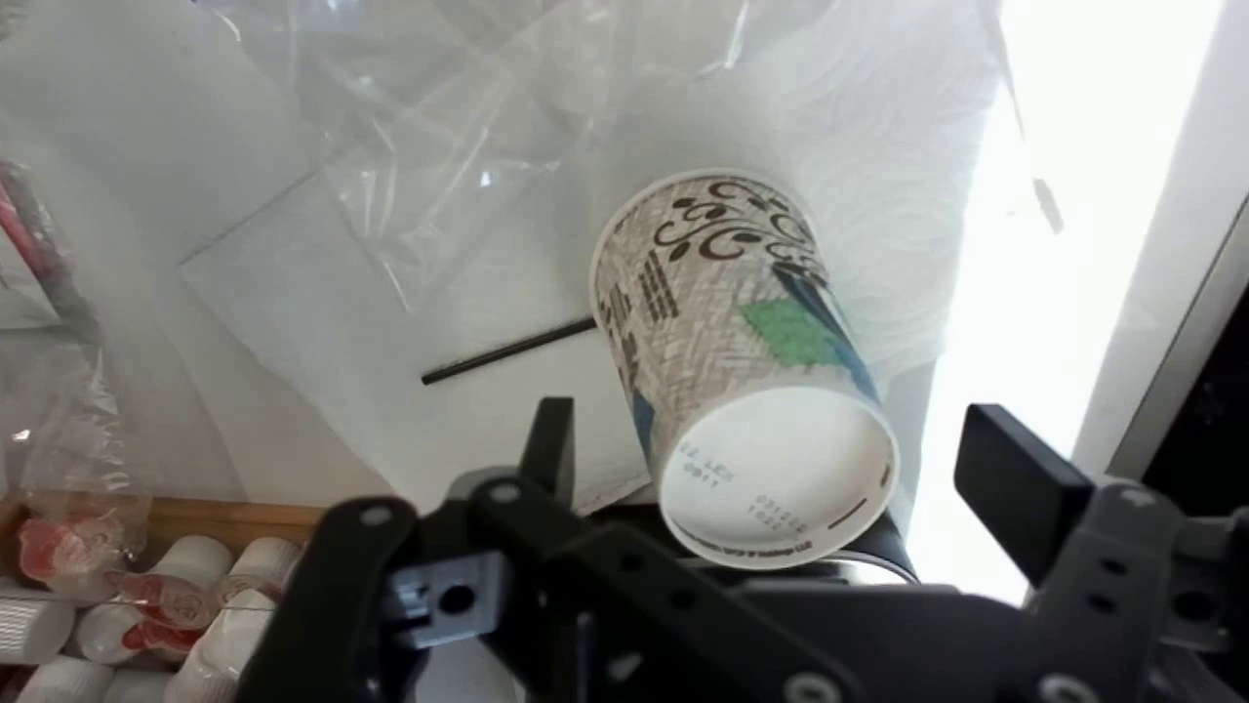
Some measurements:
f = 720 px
**Question:** Does the width of the upside-down cup seen at <746, 362> exceed 50 mm?
A) Yes
B) No
**Answer:** A

**Question:** Please give distance of the upside-down cup seen at <746, 362> from the thin black stick seen at <507, 349>.
A) 36 mm
B) 135 mm
C) 70 mm
D) 262 mm
**Answer:** B

**Question:** Now determine: the thin black stick seen at <507, 349> or the upside-down cup seen at <746, 362>, which is farther from the camera?
A) the upside-down cup
B) the thin black stick
**Answer:** B

